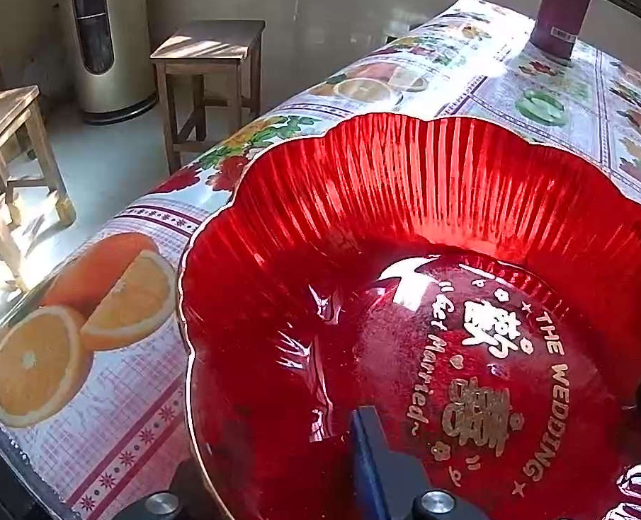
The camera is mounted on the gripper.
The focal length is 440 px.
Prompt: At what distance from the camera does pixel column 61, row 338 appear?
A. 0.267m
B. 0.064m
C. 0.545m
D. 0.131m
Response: D.

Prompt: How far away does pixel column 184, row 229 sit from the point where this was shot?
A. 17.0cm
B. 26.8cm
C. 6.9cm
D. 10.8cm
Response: A.

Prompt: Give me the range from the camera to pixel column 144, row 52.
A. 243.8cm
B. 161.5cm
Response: B.

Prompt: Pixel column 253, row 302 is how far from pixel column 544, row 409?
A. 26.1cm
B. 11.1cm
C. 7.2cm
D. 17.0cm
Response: B.

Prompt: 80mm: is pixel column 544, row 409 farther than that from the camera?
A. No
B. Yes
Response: B.

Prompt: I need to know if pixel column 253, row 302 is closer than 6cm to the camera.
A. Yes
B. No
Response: B.

